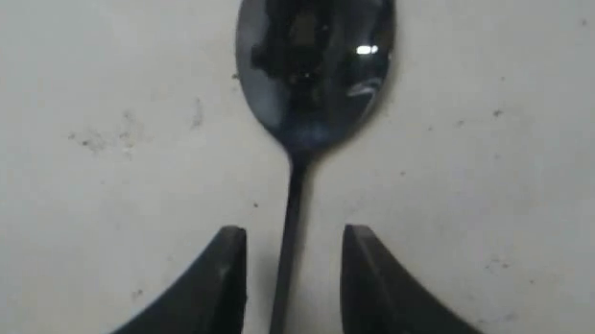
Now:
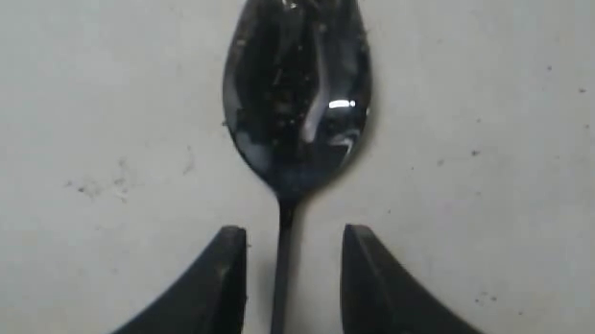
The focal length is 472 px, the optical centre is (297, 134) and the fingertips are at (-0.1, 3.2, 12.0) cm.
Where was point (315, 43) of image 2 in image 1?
out of view
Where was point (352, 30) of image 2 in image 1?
out of view
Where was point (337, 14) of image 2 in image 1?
out of view
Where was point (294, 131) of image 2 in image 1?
[308, 85]
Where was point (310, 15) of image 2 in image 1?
out of view
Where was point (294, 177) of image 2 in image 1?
[306, 134]
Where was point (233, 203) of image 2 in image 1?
[243, 167]
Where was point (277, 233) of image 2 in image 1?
[285, 200]
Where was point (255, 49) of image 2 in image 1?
out of view
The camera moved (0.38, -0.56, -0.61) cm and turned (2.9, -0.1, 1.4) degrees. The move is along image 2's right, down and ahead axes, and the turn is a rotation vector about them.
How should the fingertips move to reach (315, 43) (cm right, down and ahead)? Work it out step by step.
Same point in image 1: out of view, so can't triangulate
Depth by eye ~ 11.9 cm
Right of the camera = (x - centre x) * depth / focal length = (315 - 297) * 11.9 / 472 = 0.5 cm
Down from the camera = (y - centre y) * depth / focal length = (43 - 134) * 11.9 / 472 = -2.3 cm
From the fingertips = (right, down, depth) - fingertips = (0.5, -2.3, 11.9) - (-0.1, 3.2, 12.0) = (0.6, -5.5, -0.1) cm
Is that point where the fingertips would close? no
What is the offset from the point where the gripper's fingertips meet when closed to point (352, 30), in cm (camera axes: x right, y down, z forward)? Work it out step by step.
Same point in image 1: out of view, so can't triangulate
Depth by eye ~ 11.8 cm
Right of the camera = (x - centre x) * depth / focal length = (352 - 297) * 11.8 / 472 = 1.4 cm
Down from the camera = (y - centre y) * depth / focal length = (30 - 134) * 11.8 / 472 = -2.6 cm
From the fingertips = (right, down, depth) - fingertips = (1.4, -2.6, 11.8) - (-0.1, 3.2, 12.0) = (1.5, -5.8, -0.2) cm
Is that point where the fingertips would close? no
